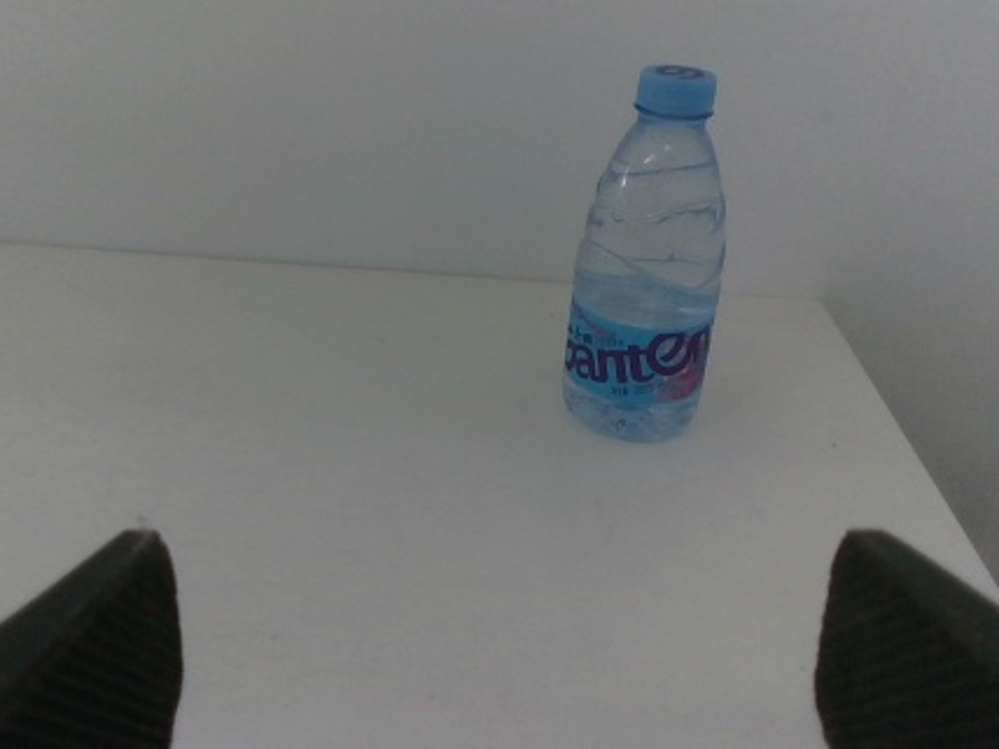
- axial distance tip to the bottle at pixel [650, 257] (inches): 13.0
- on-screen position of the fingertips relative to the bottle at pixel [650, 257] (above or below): below
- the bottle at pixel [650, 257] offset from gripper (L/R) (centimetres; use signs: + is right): 7.8
